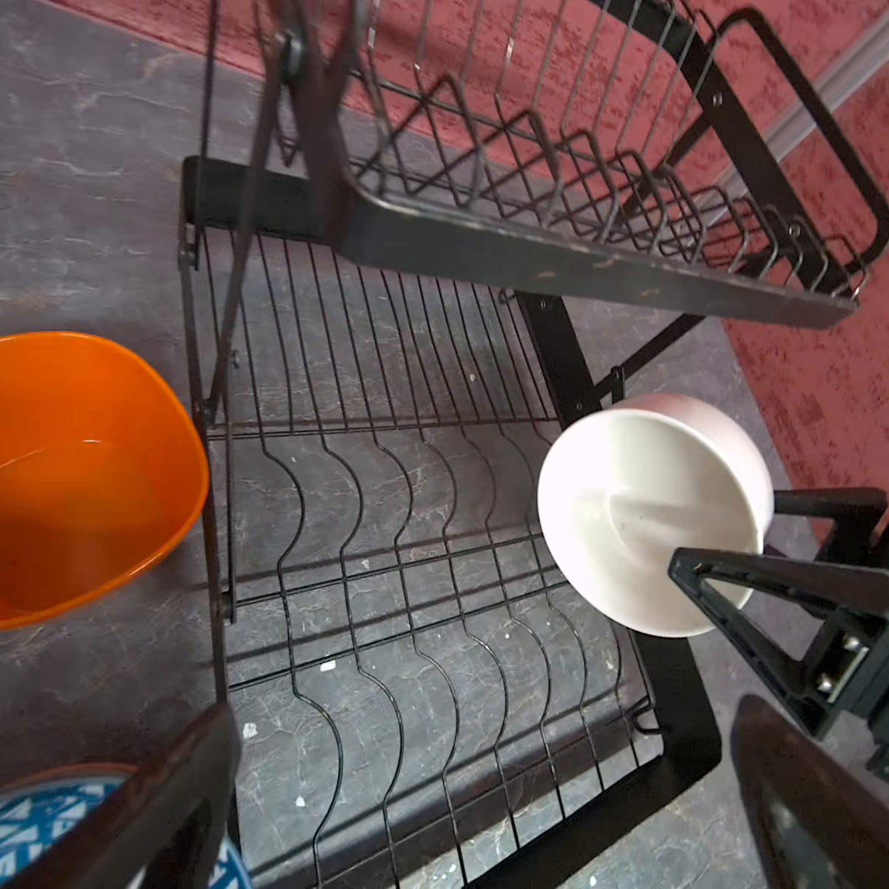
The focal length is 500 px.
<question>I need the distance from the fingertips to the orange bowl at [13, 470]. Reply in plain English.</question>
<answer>I'd put it at 28.9 cm.</answer>
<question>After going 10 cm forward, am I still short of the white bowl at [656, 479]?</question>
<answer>yes</answer>
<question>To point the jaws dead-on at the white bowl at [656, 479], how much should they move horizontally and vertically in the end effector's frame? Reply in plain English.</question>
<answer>To center the white bowl at [656, 479] on the tool axis, the gripper moves 8.6 cm to the right and 4.2 cm down.</answer>
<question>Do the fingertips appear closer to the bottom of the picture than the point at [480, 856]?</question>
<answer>No.</answer>
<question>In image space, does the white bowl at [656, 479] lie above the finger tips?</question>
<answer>Yes.</answer>
